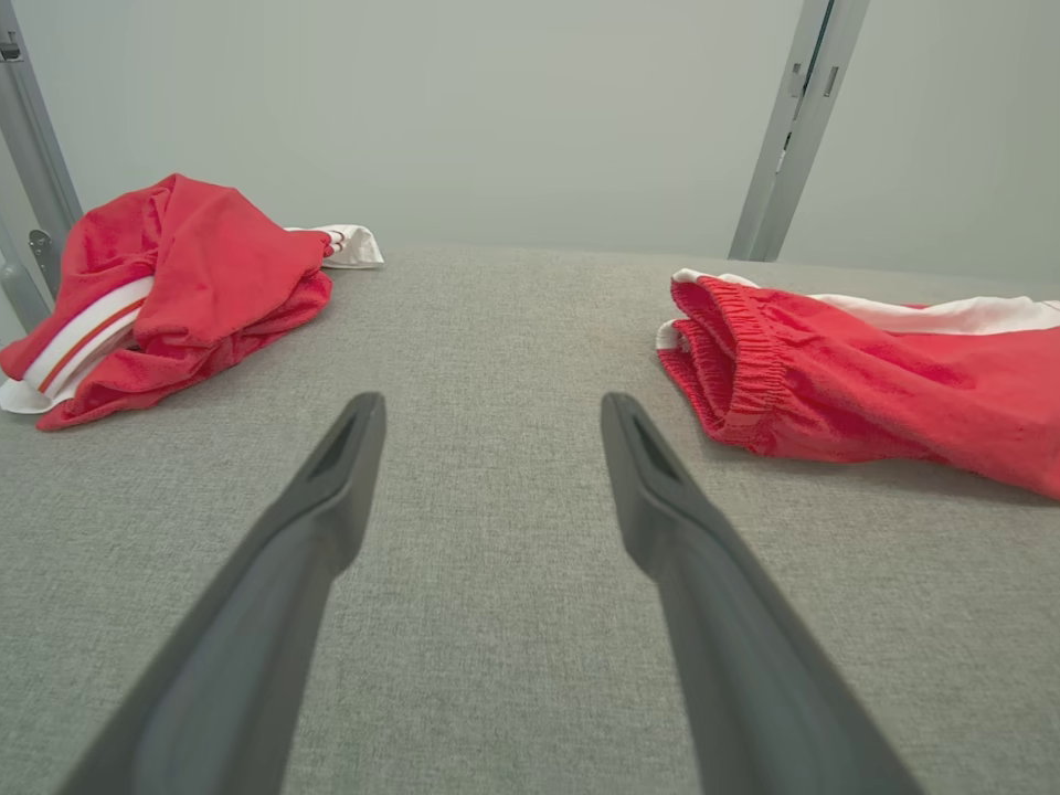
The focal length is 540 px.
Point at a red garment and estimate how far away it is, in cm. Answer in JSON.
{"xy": [179, 246], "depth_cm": 28.6}
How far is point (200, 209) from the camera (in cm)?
31.5
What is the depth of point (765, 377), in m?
0.23
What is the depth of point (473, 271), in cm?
43.0
